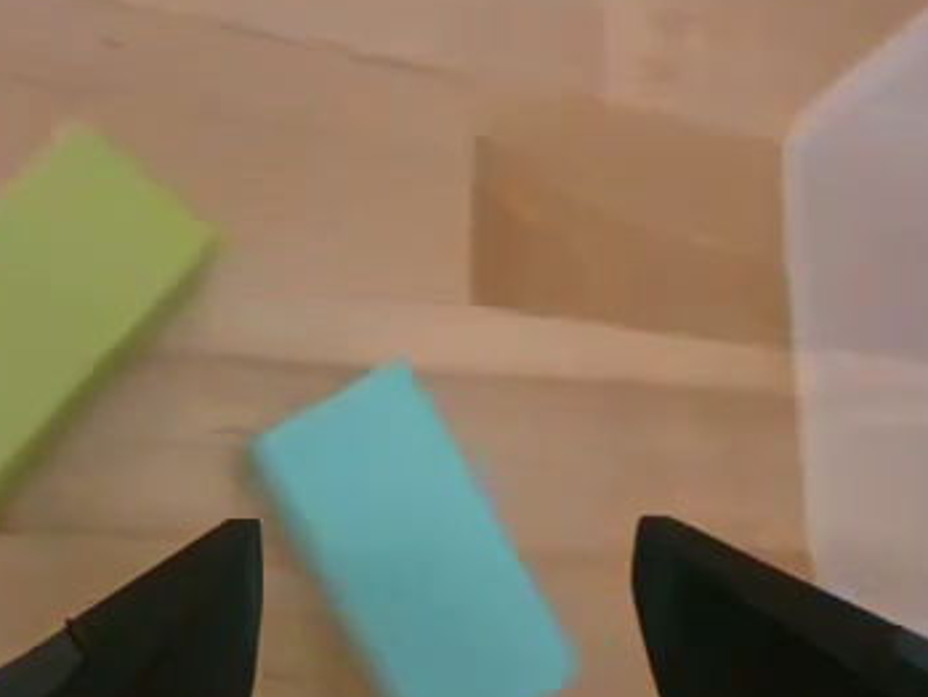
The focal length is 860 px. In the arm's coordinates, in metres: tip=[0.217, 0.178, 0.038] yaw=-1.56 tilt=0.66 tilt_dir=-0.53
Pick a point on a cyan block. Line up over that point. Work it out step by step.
Cyan block: pixel (413, 557)
Where the gripper would land: (348, 566)
Offset right in the image ≈ 0.010 m
Offset up in the image ≈ 0.002 m
Image right, in the arm's axes = (cos(yaw), sin(yaw)) = (cos(-1.56), sin(-1.56)) = (0.011, -1.000)
Image up, in the arm's axes = (-sin(yaw), cos(yaw)) = (1.000, 0.011)
Move = offset right × image right + offset up × image up = 0.010 × (0.011, -1.000) + 0.002 × (1.000, 0.011) = (0.002, -0.010) m
Target = tip + move = (0.217, 0.178) + (0.002, -0.010) = (0.219, 0.168) m
Distance to move = √(0.002² + (-0.010)²) = 0.010 m
Already lined up (within 0.02 m)? 0.010 < 0.02, so yes
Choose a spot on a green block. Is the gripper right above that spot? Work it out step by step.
Green block: pixel (3, 323)
Where the gripper would land: (348, 566)
Offset right in the image ≈ -0.055 m
Offset up in the image ≈ 0.035 m
Image right, in the arm's axes = (cos(yaw), sin(yaw)) = (cos(-1.56), sin(-1.56)) = (0.011, -1.000)
Image up, in the arm's axes = (-sin(yaw), cos(yaw)) = (1.000, 0.011)
Move = offset right × image right + offset up × image up = -0.055 × (0.011, -1.000) + 0.035 × (1.000, 0.011) = (0.034, 0.055) m
Target = tip + move = (0.217, 0.178) + (0.034, 0.055) = (0.251, 0.233) m
Distance to move = √(0.034² + 0.055²) = 0.065 m
Lined up (within 0.02 m)? 0.065 ≥ 0.02, so no
